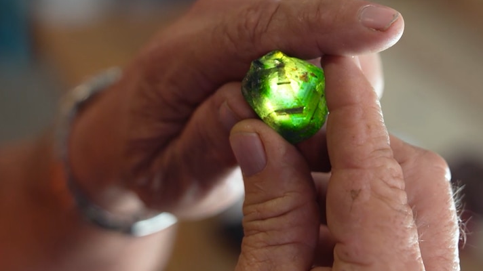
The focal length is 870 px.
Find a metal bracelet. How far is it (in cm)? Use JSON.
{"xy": [75, 190], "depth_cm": 29.1}
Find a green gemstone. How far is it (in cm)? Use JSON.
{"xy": [287, 95], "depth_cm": 20.9}
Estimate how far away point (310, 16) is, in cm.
21.6
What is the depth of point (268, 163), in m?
0.205
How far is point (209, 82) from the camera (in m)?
0.243
